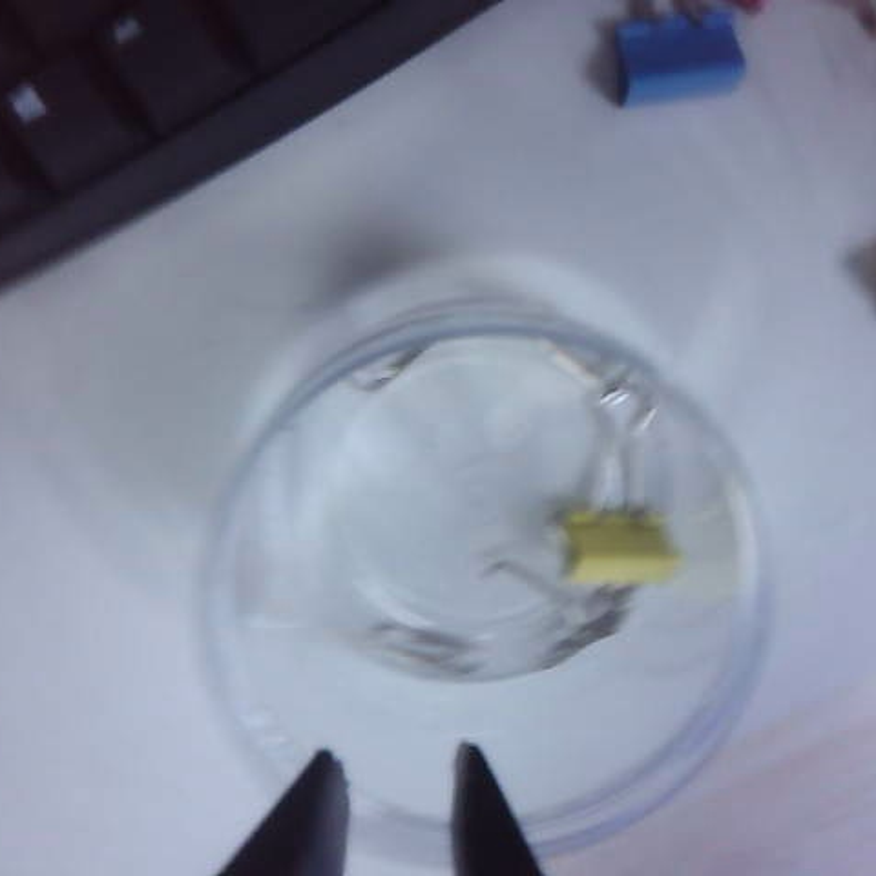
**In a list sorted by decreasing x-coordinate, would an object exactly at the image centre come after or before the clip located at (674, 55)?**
After

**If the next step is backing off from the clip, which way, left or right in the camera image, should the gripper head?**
Left

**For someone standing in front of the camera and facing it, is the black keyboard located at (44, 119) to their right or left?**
Right

